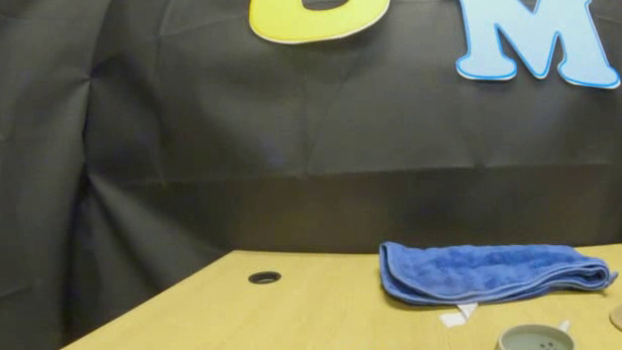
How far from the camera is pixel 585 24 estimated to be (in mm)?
448

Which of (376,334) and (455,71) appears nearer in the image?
(376,334)

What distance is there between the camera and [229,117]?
65.1 centimetres

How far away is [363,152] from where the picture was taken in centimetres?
60.0

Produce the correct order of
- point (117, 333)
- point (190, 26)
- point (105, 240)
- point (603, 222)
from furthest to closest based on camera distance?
point (105, 240)
point (190, 26)
point (603, 222)
point (117, 333)

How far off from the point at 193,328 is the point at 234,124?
0.448 meters

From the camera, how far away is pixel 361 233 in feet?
2.071

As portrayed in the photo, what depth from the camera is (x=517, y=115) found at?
0.521 metres

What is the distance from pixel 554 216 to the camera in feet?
1.674

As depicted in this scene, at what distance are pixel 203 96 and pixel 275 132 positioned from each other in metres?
0.192

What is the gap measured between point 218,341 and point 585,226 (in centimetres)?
71.3

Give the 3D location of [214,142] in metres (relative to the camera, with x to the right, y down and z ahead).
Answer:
(-0.205, -0.081, 0.663)

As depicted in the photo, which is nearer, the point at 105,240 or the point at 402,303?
the point at 402,303

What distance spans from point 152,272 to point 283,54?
65.4 centimetres

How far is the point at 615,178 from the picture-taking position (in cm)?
45.6

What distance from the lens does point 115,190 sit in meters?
0.722

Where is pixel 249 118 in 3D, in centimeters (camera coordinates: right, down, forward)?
(-12.6, -13.2, 64.3)

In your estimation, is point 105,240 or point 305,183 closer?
point 305,183

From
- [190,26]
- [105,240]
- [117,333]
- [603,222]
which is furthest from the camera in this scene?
[105,240]

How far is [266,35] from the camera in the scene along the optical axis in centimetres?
62.4

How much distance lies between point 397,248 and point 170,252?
1.807 ft

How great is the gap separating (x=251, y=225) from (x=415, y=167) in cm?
37.0

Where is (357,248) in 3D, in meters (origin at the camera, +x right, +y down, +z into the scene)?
(0.095, 0.171, 0.640)
